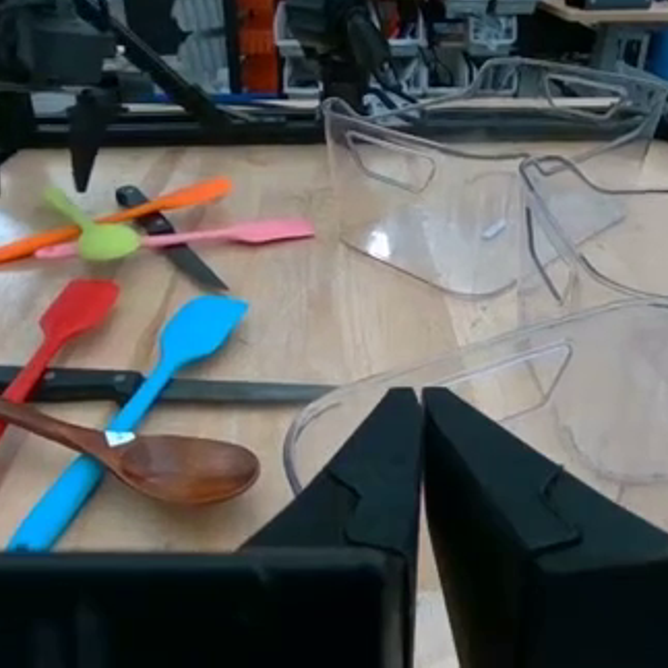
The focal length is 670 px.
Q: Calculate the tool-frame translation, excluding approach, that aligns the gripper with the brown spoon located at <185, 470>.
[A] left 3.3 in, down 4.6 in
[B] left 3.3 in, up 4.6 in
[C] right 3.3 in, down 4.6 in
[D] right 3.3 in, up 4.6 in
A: [A] left 3.3 in, down 4.6 in
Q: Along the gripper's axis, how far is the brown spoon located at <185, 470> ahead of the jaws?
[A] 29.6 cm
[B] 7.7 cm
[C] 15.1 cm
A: [C] 15.1 cm
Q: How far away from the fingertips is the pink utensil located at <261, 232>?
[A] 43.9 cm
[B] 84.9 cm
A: [A] 43.9 cm
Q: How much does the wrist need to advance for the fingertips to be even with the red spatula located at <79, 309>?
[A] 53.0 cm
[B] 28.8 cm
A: [B] 28.8 cm
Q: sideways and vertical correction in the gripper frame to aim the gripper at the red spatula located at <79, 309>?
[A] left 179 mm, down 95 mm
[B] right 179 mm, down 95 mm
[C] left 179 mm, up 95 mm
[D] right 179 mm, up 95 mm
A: [A] left 179 mm, down 95 mm
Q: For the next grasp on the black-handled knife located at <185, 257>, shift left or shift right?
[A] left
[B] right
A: [A] left
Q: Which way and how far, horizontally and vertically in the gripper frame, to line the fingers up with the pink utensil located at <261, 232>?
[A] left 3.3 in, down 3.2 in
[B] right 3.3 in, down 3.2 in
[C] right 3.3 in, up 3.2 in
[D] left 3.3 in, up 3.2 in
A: [A] left 3.3 in, down 3.2 in
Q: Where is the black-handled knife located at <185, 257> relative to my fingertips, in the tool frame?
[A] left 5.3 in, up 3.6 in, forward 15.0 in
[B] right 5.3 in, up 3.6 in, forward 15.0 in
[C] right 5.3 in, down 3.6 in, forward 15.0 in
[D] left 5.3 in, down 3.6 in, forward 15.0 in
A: [D] left 5.3 in, down 3.6 in, forward 15.0 in
